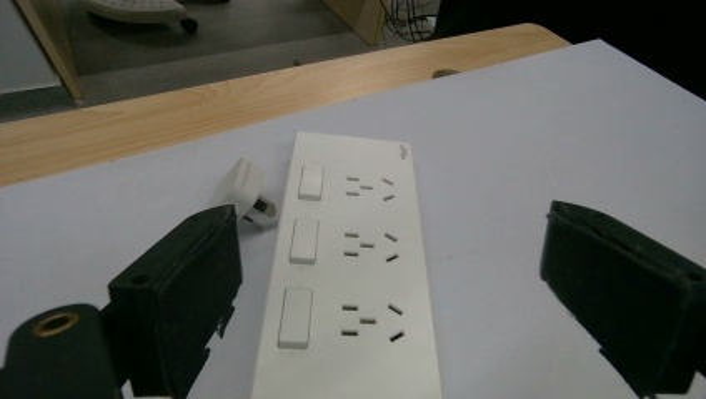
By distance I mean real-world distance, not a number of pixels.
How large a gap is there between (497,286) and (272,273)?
141 millimetres

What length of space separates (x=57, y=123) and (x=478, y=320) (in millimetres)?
357

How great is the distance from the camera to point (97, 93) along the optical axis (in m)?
1.258

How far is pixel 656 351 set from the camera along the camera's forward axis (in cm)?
6.4

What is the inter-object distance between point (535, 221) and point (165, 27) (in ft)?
5.929

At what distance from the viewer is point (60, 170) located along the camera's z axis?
0.268 meters

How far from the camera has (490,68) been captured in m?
0.403

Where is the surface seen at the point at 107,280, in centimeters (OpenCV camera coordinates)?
(-13.8, 4.5, 20.1)

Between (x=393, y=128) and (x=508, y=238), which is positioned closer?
(x=508, y=238)

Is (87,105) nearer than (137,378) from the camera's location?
No

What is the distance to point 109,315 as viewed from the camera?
6.1cm

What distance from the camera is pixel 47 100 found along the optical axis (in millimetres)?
1169

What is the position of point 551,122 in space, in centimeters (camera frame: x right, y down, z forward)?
(19.5, -7.6, 35.3)

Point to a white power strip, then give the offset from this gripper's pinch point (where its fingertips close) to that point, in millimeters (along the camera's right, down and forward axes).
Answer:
(350, 275), offset (-11, 33, 80)

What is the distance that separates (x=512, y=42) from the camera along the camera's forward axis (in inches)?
19.42

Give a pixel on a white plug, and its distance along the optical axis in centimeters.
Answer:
(245, 193), 20.7 centimeters

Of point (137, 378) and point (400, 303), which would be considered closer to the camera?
point (137, 378)

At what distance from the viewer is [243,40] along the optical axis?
159.4 cm

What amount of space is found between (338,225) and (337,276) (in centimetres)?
3.3
